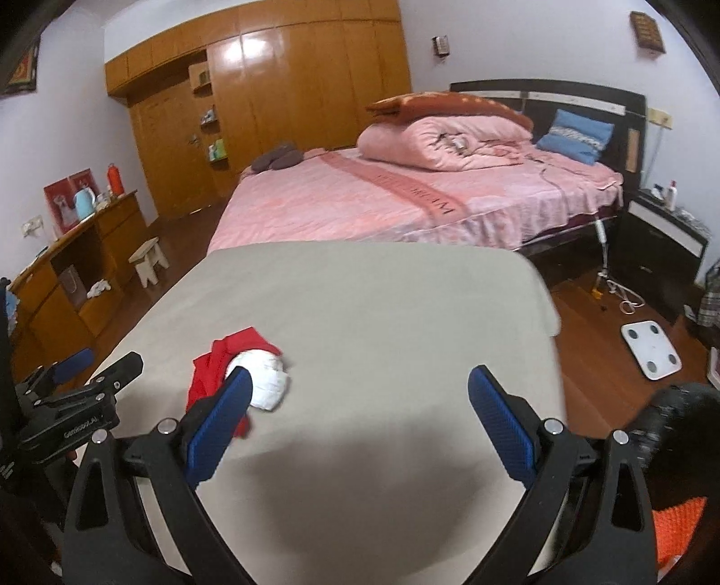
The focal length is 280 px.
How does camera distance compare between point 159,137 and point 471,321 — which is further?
point 159,137

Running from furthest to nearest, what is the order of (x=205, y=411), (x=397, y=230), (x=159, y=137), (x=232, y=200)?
(x=159, y=137), (x=232, y=200), (x=397, y=230), (x=205, y=411)

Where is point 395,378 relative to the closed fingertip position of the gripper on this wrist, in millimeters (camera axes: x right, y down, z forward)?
(28, 33, 94)

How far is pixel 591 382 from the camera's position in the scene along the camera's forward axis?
61.9 centimetres

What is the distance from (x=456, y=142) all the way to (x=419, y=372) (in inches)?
39.94

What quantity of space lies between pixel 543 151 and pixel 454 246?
4.618 ft

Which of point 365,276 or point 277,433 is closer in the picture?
point 277,433

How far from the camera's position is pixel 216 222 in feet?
8.13

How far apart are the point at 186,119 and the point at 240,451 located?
3.82 metres

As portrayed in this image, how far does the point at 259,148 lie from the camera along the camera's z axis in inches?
101.44

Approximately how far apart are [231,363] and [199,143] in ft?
11.88

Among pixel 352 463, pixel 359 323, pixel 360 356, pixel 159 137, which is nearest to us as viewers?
pixel 352 463

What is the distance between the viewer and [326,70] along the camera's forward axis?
2275mm

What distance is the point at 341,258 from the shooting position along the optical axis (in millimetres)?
393

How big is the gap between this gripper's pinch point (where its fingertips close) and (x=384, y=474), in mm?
91

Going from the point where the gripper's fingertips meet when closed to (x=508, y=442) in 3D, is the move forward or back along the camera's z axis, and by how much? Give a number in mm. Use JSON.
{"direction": "back", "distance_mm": 58}

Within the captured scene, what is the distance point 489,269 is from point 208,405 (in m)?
0.34

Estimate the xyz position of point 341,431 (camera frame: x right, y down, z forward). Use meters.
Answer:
(-0.015, 0.102, 0.190)

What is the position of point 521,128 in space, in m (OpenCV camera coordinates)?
(0.739, -0.769, 0.940)

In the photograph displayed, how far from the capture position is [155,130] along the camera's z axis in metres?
2.29

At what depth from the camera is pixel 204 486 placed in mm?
150

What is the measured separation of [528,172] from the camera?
0.93m

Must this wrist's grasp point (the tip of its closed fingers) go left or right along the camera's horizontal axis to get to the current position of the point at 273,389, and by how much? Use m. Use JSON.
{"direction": "left", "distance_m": 0.069}

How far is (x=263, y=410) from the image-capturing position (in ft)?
0.69

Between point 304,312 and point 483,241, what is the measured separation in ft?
2.13

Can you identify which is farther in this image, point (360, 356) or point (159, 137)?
point (159, 137)

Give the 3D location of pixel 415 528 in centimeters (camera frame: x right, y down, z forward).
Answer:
(3.3, 14.5, 12.3)
